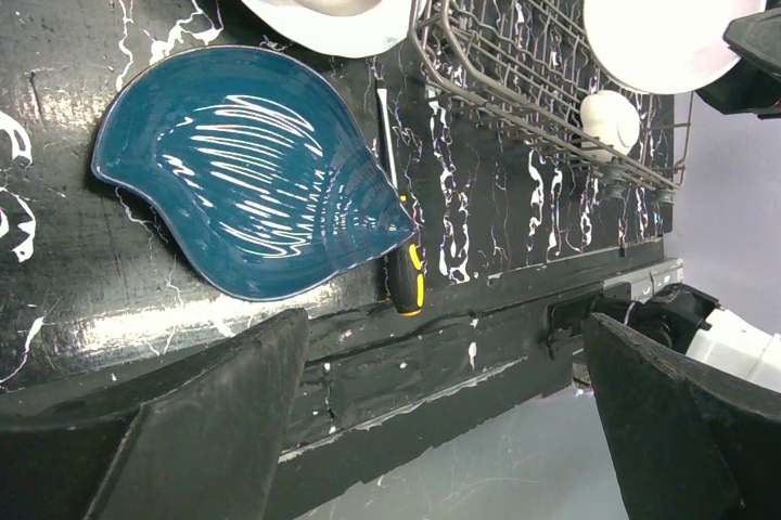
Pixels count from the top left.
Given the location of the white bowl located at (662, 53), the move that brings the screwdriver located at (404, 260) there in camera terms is 182 millimeters to the right, 140 millimeters up and 78 millimeters back.
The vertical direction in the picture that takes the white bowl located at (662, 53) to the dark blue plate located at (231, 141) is down.
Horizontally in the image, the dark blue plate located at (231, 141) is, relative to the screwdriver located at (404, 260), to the left.
